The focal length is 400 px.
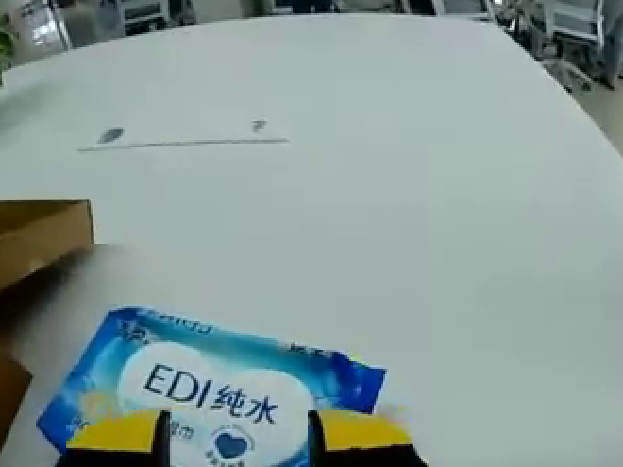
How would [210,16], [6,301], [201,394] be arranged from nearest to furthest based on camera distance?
[201,394], [6,301], [210,16]

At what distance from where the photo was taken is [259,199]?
1.205 feet

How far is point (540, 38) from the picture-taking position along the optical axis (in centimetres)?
220.7

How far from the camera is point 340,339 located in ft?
0.846

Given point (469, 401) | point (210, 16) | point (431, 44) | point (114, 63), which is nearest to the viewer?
point (469, 401)

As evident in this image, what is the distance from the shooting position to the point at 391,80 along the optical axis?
55.1cm

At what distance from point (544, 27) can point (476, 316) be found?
2.786 meters

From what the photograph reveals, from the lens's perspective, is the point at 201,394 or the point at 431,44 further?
the point at 431,44

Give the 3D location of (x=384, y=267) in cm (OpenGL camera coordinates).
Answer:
(5.6, -2.6, -30.1)

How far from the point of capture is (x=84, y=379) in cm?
19.1

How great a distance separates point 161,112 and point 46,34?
551.9cm

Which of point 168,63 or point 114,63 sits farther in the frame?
point 114,63

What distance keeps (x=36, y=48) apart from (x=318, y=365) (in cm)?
588.1

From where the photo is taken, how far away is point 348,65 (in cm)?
60.1

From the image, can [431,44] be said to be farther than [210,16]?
No

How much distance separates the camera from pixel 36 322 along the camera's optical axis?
0.269 meters

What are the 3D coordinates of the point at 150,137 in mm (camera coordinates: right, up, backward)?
(-207, 128, -477)

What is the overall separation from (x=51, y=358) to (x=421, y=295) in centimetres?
28.2

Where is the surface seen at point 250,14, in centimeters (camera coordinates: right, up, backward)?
(-43.2, 180.3, -289.3)

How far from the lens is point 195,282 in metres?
0.298

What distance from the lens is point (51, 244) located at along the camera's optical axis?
25.4 cm

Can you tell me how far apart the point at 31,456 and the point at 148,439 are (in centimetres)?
20.4

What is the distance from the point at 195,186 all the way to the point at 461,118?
0.333 m
